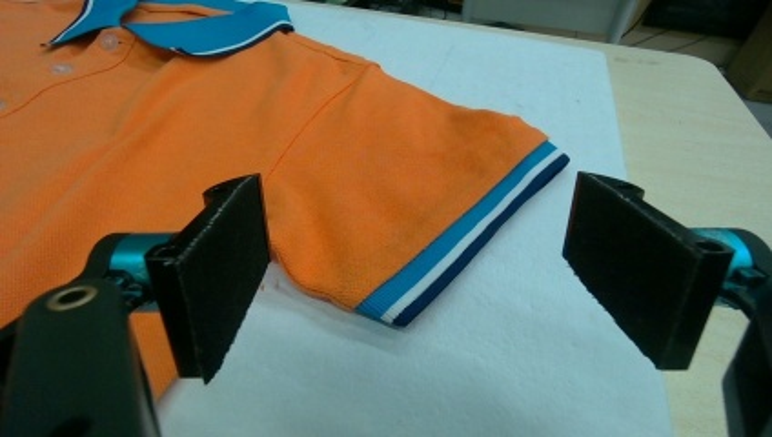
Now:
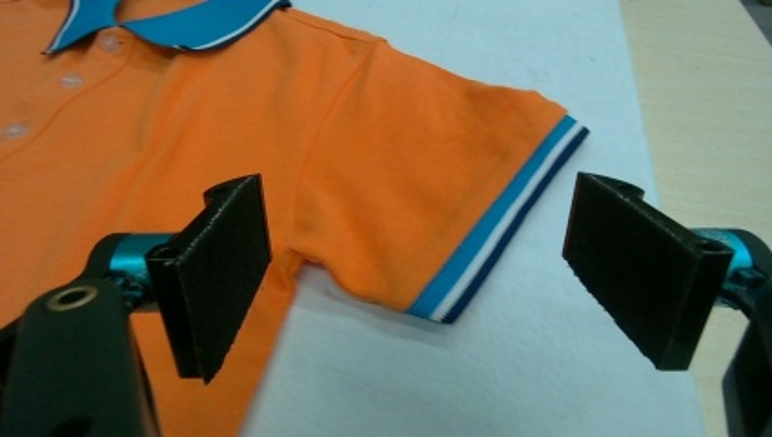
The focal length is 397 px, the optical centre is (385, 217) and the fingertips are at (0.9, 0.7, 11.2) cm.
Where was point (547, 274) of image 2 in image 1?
[514, 288]
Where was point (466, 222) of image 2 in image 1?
[434, 228]
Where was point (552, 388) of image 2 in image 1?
[509, 406]
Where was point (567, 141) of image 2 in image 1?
[545, 164]
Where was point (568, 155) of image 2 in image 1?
[547, 180]
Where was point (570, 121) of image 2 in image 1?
[551, 147]
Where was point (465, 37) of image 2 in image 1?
[457, 71]
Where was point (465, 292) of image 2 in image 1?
[422, 294]
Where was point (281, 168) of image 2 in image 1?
[252, 164]
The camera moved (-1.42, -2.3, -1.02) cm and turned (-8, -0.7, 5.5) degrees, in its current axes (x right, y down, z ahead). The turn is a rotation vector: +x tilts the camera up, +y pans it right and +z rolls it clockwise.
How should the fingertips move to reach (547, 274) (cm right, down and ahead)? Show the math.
Same point in image 1: (514, 288)
Lens distortion: small
Without the rotation = (514, 288) rotated by (8, 0.7, -5.5) degrees = (521, 219)
Parallax in y = 219 − 274 = -55 px
Pixels from centre = 219 − 217 = 2 px
Depth = (focal length × move down − pixels from centre × move ahead) / parallax = (397 × (-2.3) − 2 × (-1.02)) / (-55) = (-913.1 − (-2.04)) / (-55) = -911.06 / (-55) = 16.6 cm
Right of the camera = (x − centre x) × depth / focal length = (547 − 385) × 16.6 / 397 = 6.8 cm
Down from the camera = (y − centre y) × depth / focal length = (274 − 217) × 16.6 / 397 = 2.4 cm
Offset = (right, down, depth) − fingertips = (6.8, 2.4, 16.6) − (0.9, 0.7, 11.2) = (5.9, 1.7, 5.4) cm
Would the fingertips close on that exact spot? no
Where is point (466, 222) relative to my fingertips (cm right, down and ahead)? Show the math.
Same point in image 1: (434, 228)
Lens distortion: small
Without the rotation = (434, 228) rotated by (8, 0.7, -5.5) degrees = (437, 167)
Parallax in y = 167 − 222 = -55 px
Pixels from centre = 167 − 217 = -50 px
Depth = (focal length × move down − pixels from centre × move ahead) / parallax = (397 × (-2.3) − (-50) × (-1.02)) / (-55) = (-913.1 − 51) / (-55) = -964.1 / (-55) = 17.5 cm
Right of the camera = (x − centre x) × depth / focal length = (466 − 385) × 17.5 / 397 = 3.6 cm
Down from the camera = (y − centre y) × depth / focal length = (222 − 217) × 17.5 / 397 = 0.2 cm
Offset = (right, down, depth) − fingertips = (3.6, 0.2, 17.5) − (0.9, 0.7, 11.2) = (2.7, -0.5, 6.3) cm
Would the fingertips close on that exact spot? no
